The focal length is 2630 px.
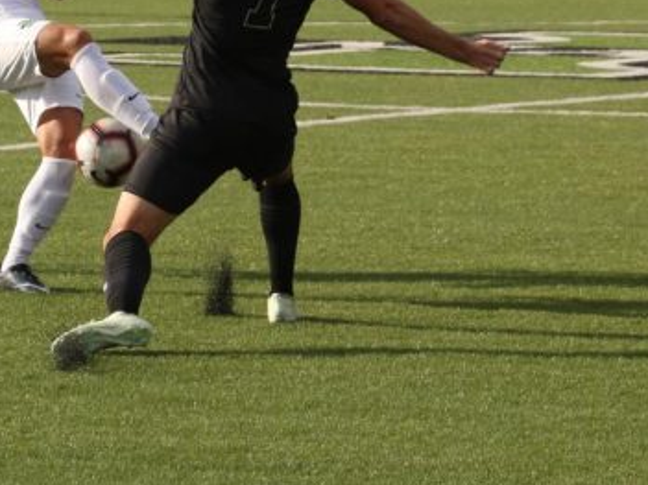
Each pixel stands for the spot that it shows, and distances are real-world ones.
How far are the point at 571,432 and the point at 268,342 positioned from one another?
5.38 feet

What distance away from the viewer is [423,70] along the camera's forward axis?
65.3 ft

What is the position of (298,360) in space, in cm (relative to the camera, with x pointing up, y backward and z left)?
(-38, -860, 8)

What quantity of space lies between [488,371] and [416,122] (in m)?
7.79

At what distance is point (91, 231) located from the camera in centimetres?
1165

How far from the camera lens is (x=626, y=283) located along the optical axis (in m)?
10.3

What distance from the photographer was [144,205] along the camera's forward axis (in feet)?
28.6

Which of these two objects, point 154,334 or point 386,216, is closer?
point 154,334

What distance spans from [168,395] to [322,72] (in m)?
11.8

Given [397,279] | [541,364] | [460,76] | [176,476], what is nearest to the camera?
[176,476]

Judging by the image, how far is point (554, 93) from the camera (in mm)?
18176

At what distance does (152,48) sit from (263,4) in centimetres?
1321

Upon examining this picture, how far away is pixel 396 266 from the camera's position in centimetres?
1066

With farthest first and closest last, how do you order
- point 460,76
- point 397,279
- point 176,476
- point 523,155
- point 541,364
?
point 460,76 → point 523,155 → point 397,279 → point 541,364 → point 176,476

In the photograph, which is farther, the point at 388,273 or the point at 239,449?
the point at 388,273

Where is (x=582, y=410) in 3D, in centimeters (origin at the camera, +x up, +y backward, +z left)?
(-50, -790, -76)

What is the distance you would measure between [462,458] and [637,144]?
809 centimetres

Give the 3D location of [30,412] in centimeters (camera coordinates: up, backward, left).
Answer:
(-50, -767, 86)

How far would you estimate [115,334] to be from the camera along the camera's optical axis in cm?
825

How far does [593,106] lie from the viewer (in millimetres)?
17346

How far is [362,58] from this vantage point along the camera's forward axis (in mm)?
21042

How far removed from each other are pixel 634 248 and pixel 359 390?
338cm

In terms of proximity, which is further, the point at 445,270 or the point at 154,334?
the point at 445,270
